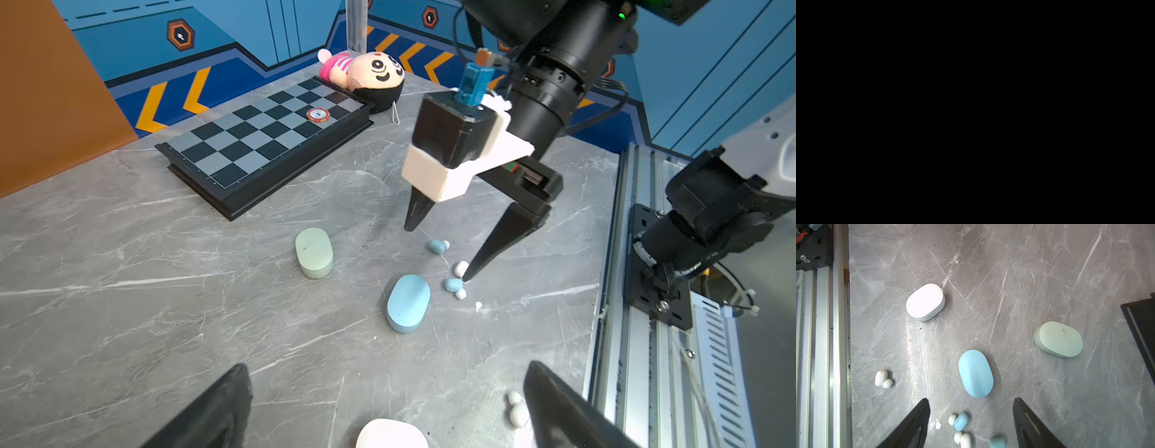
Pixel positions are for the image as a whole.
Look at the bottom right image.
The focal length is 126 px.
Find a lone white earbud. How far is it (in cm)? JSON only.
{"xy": [880, 378], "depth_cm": 18.0}
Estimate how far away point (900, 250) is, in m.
0.24
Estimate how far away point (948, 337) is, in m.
0.20
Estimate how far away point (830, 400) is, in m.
0.19
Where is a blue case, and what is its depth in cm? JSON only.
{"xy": [975, 376], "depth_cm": 16.6}
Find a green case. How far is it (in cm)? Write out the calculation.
Position in the image: (1059, 339)
Opposite edges: (1053, 354), (1064, 324)
Apparent span = sqrt((1064 - 1053)^2 + (354 - 324)^2) = 32 px
Real span: about 4.3 cm
Distance from the camera = focal length * real span / apparent span = 126 * 4.3 / 32 = 16.9 cm
